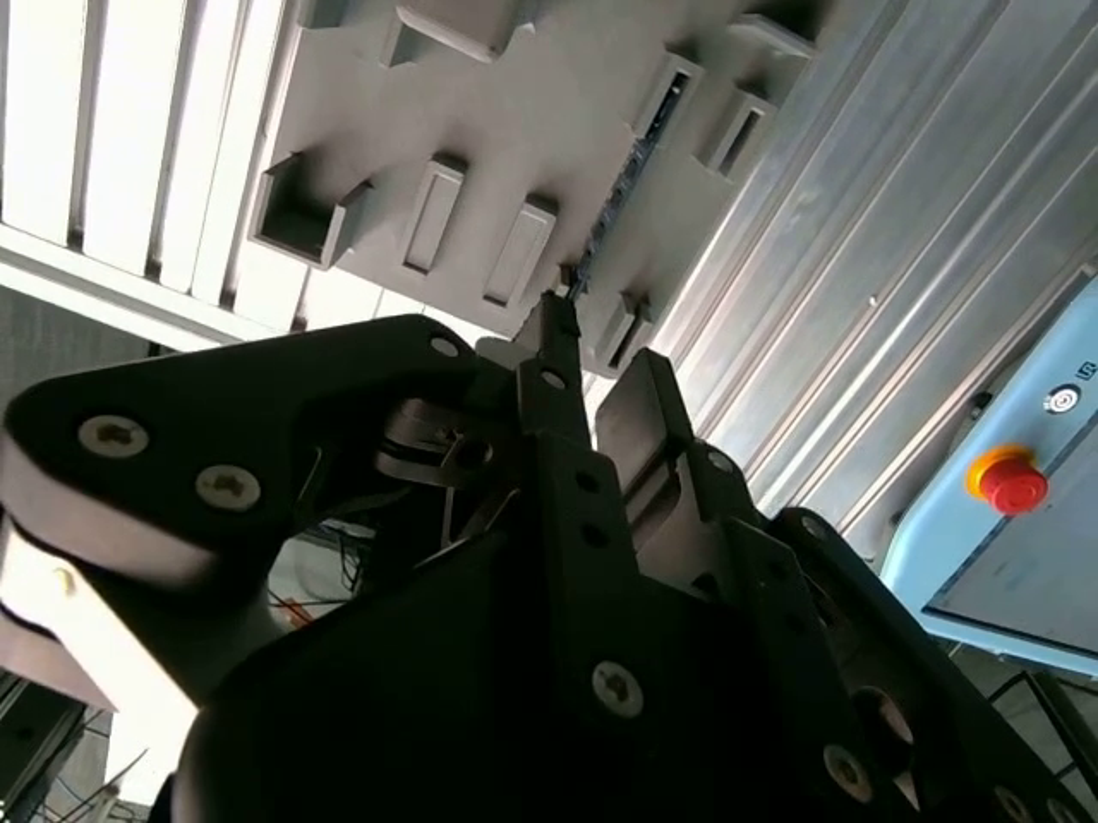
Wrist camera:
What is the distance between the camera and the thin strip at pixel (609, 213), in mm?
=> The camera is 331 mm from the thin strip at pixel (609, 213).
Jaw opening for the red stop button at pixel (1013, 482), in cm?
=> Around 3.3 cm, I'd say.
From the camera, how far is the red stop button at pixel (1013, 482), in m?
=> It's about 0.349 m away.
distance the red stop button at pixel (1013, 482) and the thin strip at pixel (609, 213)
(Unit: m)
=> I'd say 0.251 m.
